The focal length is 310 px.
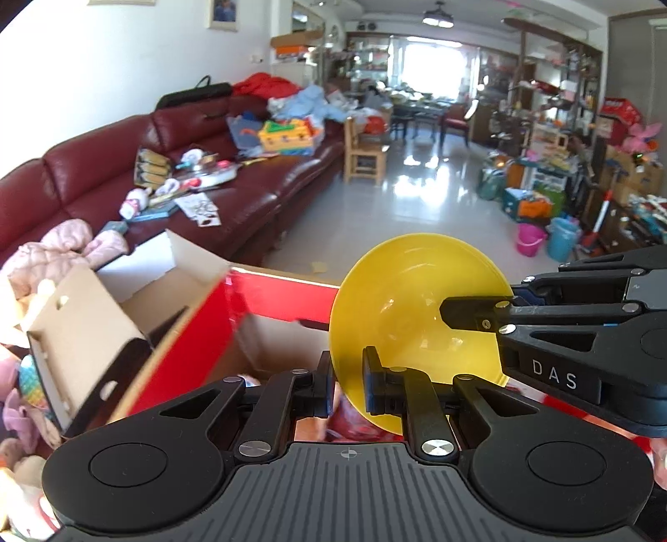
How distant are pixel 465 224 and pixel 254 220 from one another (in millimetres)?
1540

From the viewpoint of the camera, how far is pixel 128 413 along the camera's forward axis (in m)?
0.19

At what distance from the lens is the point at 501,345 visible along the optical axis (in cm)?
11.1

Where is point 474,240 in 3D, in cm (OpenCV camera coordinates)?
(84.4, -28.3, 195.2)

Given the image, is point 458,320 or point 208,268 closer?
point 458,320

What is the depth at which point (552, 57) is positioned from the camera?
213.5 cm

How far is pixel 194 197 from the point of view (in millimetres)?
1160

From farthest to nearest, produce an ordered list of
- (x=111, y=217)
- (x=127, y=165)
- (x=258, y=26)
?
1. (x=258, y=26)
2. (x=127, y=165)
3. (x=111, y=217)

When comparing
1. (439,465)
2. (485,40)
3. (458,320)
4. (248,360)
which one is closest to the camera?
(439,465)

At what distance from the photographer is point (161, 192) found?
118.2 cm

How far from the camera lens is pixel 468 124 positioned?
4250mm

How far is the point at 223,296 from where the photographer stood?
34.0cm

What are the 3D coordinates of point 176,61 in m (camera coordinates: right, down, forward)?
(-1.126, -1.461, 1.436)

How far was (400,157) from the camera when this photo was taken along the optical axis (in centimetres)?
358.0

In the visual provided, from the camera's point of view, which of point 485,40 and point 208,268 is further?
point 485,40

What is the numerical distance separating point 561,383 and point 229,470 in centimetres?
10.1

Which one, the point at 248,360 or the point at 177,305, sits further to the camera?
the point at 177,305

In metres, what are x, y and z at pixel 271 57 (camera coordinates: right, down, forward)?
(-0.775, -2.294, 2.491)

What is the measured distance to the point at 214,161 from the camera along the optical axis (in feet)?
4.78

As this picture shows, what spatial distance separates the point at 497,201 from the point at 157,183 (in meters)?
2.65

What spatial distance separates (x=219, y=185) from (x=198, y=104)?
0.78m

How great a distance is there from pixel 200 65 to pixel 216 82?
0.25m

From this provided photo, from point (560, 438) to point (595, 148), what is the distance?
307.9cm
